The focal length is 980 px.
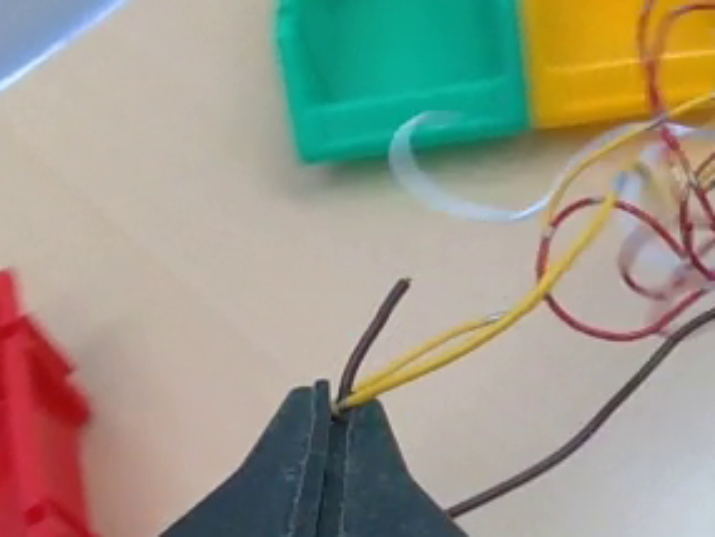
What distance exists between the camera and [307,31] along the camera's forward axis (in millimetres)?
523

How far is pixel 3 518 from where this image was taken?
1.453ft

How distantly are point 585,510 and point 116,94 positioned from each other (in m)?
0.39

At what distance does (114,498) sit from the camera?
443 millimetres

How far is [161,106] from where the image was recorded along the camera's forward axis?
1.957ft

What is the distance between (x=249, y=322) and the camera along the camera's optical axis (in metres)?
0.49

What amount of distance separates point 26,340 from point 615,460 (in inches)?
9.91

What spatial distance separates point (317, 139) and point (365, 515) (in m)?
0.42

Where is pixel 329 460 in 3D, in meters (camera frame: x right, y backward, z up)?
(-0.003, -0.111, -0.022)

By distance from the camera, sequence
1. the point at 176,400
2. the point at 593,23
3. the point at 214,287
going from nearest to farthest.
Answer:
the point at 176,400 < the point at 214,287 < the point at 593,23

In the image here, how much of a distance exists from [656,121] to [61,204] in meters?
0.33

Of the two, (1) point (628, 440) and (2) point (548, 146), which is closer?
(1) point (628, 440)

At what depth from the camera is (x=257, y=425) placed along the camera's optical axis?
451mm

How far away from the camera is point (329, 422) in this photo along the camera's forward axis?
0.13 meters

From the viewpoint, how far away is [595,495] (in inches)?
15.66

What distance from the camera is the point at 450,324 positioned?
0.46 metres

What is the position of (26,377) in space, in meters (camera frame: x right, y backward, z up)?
(-0.134, -0.397, -0.044)

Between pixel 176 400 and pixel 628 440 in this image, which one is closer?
pixel 628 440

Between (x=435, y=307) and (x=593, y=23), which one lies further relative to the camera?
(x=593, y=23)

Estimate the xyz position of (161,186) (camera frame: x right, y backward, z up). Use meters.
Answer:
(-0.110, -0.556, 0.045)

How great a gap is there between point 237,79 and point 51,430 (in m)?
0.27

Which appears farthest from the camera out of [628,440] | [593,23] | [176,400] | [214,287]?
[593,23]

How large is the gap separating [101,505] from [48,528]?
0.299 ft
